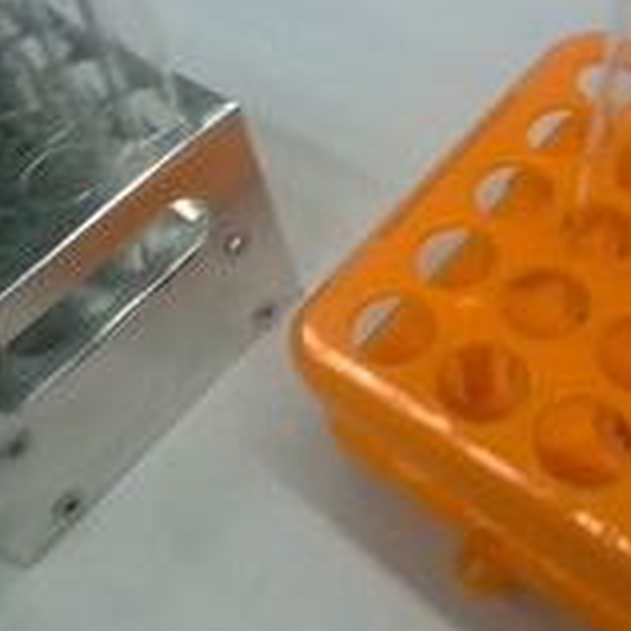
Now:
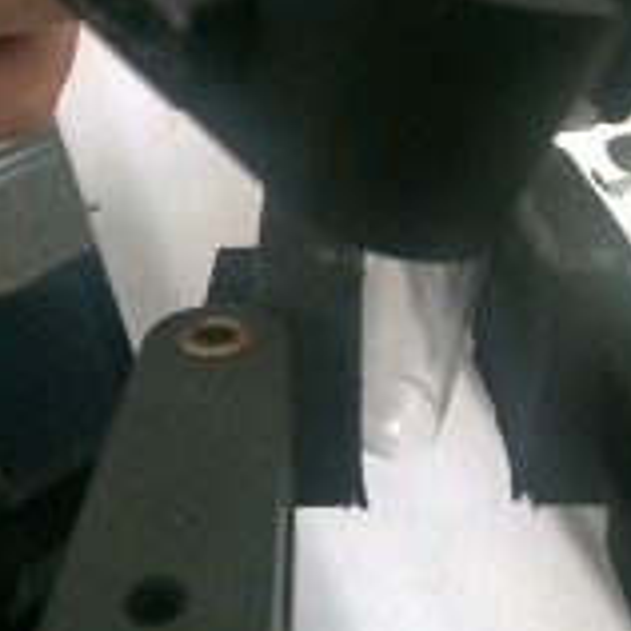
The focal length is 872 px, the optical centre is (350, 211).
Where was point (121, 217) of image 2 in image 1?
out of view
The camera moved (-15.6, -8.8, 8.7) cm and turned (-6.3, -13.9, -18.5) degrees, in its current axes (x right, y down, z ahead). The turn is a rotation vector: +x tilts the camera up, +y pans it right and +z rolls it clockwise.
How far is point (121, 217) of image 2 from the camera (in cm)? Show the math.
Match in image 1: out of view, so can't triangulate
Depth ≈ 29.0 cm
